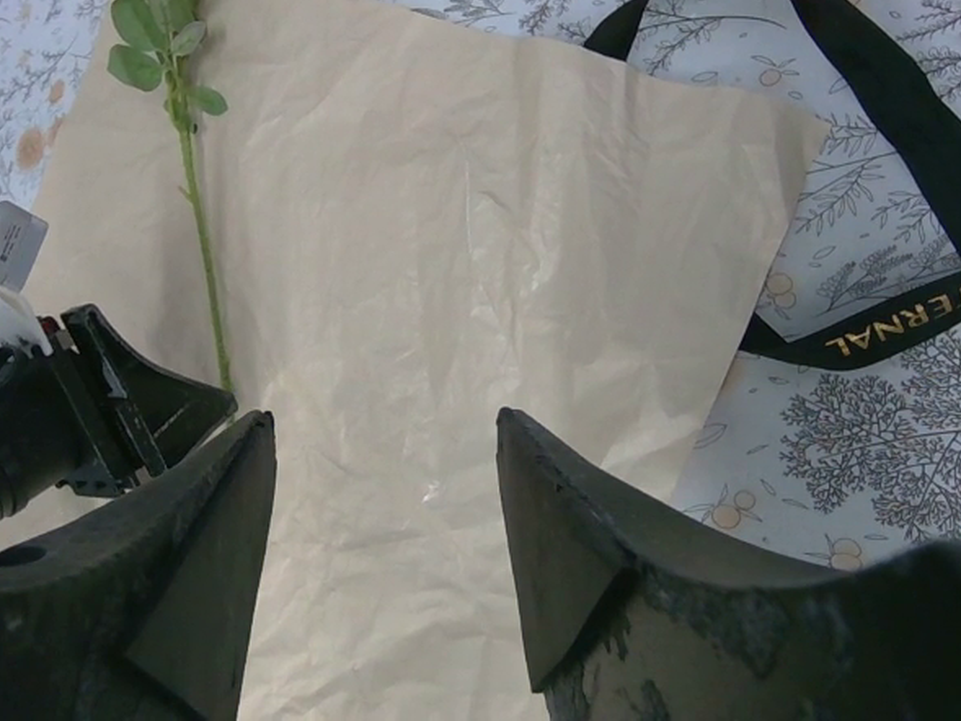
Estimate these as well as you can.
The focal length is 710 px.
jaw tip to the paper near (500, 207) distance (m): 0.251
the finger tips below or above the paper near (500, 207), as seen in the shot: below
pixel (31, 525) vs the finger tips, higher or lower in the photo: lower
